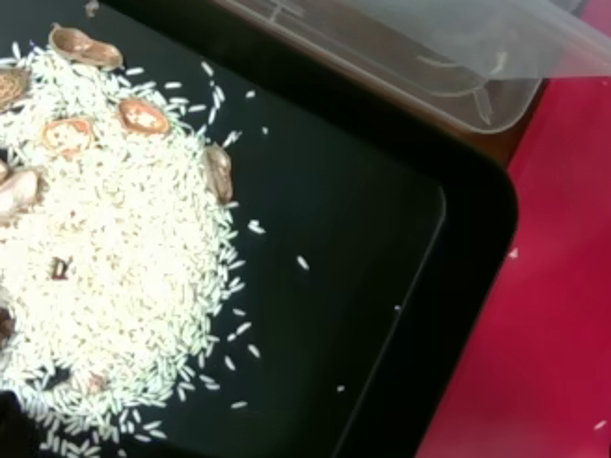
<question>my fingertips and the shallow black rectangular tray near column 375, row 200: how far apart?</question>
<answer>17.1 cm</answer>
